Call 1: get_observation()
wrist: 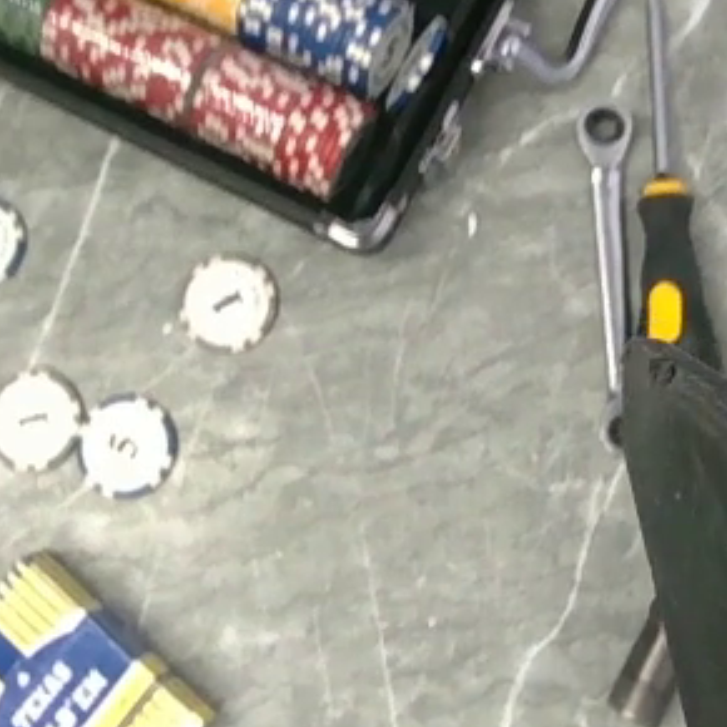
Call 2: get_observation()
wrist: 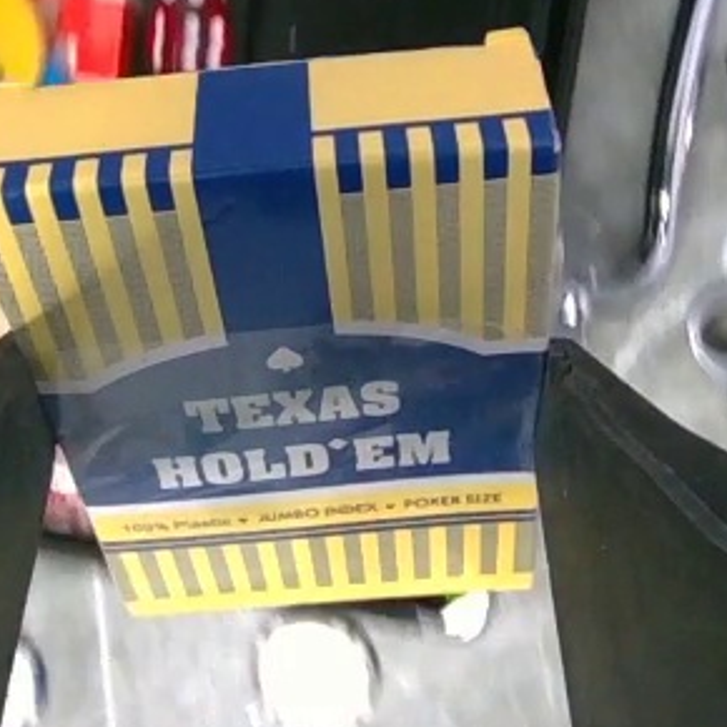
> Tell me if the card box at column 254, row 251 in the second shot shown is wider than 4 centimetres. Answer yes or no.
yes
